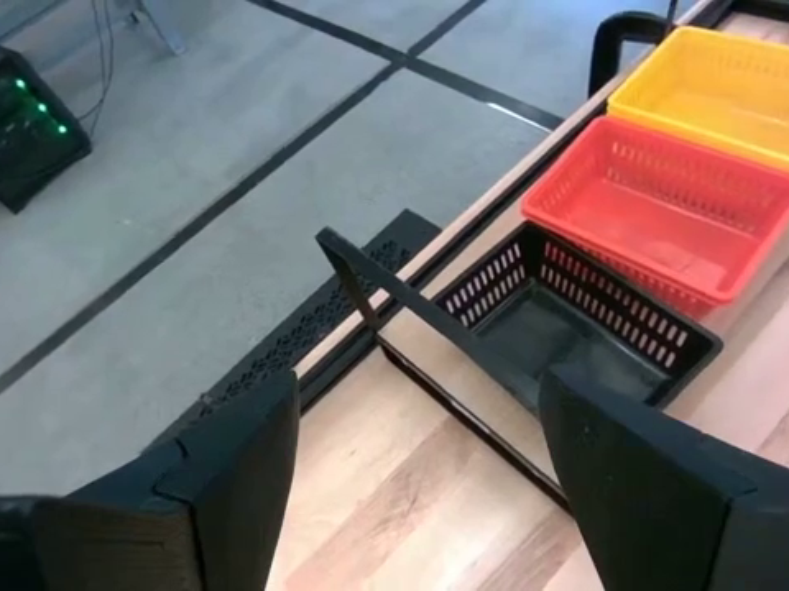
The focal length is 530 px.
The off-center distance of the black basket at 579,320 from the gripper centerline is 15.1 centimeters to the right.
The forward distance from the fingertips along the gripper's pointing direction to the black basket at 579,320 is 28.3 centimeters.
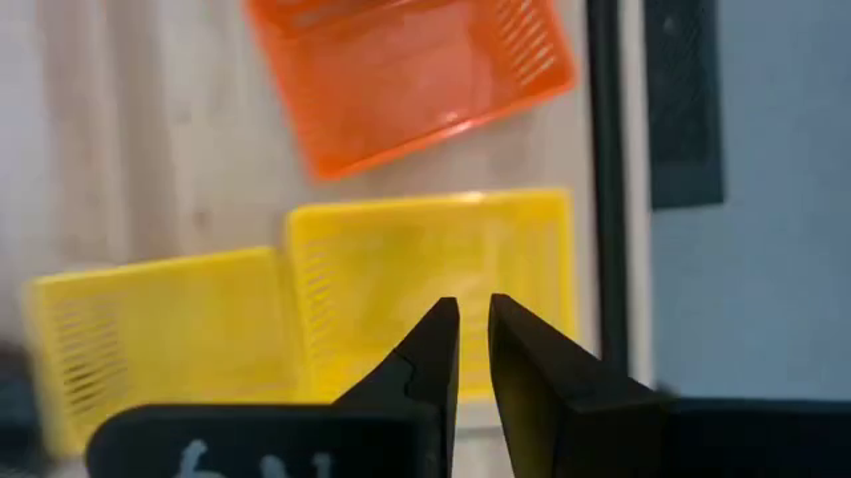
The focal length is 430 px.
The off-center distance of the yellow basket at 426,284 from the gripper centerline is 1.5 centimeters to the left.
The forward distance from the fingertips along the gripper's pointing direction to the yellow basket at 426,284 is 18.7 centimeters.
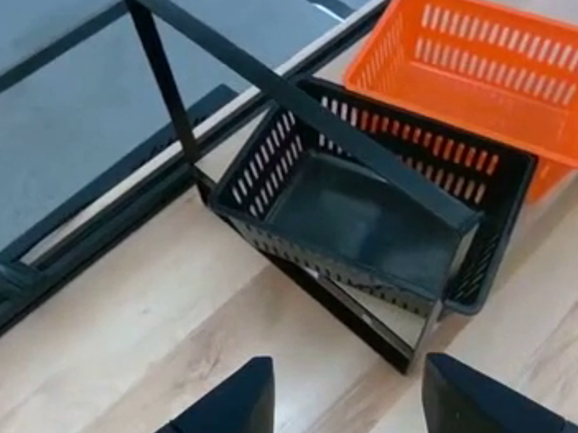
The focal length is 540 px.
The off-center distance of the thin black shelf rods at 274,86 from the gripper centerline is 2.0 centimeters to the left.
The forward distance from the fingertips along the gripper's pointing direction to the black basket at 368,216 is 24.9 centimeters.
